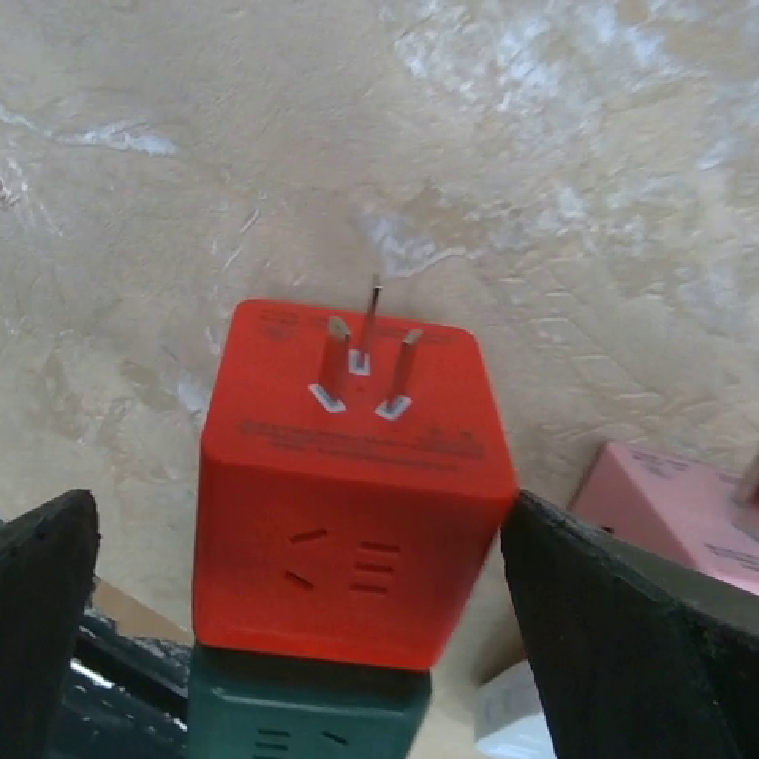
Operator: What side-to-side motion aligns the claw with the red plug seen at (356,490)?
Robot: Right by 1.1 centimetres.
Operator: How far to the side of the end effector does the dark green cube seen at (277,707) lie?
Robot: Left by 0.5 centimetres.
